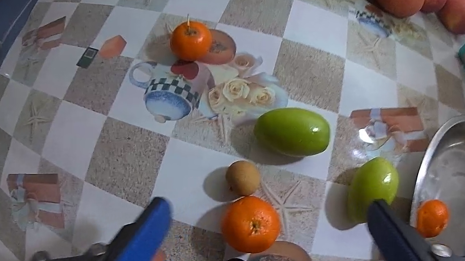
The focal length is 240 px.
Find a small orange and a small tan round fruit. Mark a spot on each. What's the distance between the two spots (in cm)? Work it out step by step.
Small orange: pixel (250, 225), depth ≈ 14.4 cm
Small tan round fruit: pixel (242, 175), depth ≈ 16.4 cm
Difference in the image plane ≈ 3.0 cm
Depth difference = 16.4 - 14.4 = 2.0 cm
Distance = sqrt(difference in the image plane^2 + depth difference^2) = sqrt(3.0^2 + 2.0^2) = 3.6 cm
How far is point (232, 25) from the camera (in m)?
0.225
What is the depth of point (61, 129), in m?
0.170
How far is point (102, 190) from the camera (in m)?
0.163
